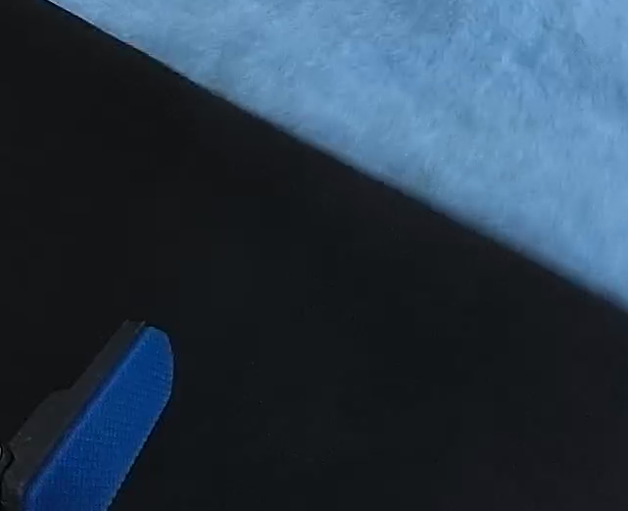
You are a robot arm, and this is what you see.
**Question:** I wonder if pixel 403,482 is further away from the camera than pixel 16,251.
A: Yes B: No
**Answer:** B

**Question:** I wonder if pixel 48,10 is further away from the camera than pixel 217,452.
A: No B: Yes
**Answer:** B

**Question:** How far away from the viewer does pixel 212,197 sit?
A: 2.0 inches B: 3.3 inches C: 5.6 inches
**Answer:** C

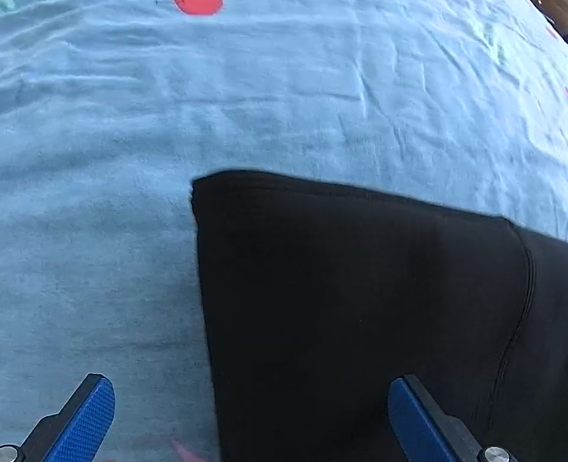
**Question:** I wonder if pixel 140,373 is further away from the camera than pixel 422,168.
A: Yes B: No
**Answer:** B

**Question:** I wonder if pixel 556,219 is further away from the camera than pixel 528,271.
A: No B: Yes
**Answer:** B

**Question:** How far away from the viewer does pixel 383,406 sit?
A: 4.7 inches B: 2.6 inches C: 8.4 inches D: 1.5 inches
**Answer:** A

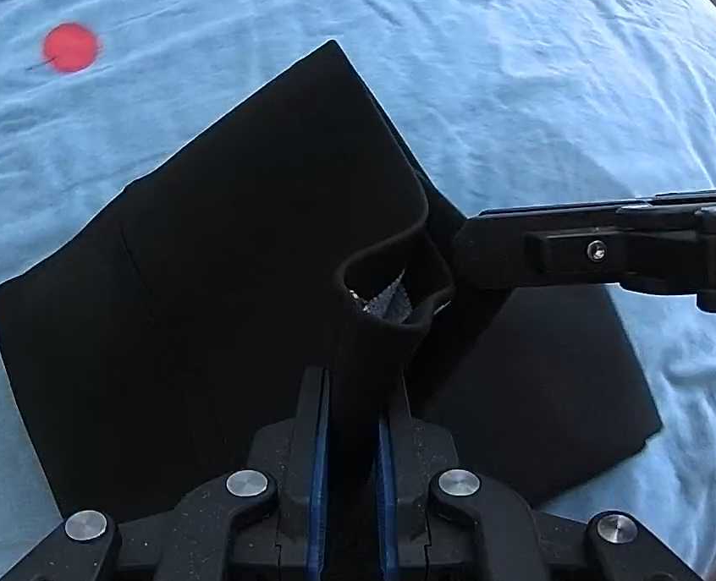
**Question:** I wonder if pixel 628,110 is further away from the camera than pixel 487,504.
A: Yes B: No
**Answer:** A

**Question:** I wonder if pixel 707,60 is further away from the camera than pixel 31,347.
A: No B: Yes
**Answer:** B

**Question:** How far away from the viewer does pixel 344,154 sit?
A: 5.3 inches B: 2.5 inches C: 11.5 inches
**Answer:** A

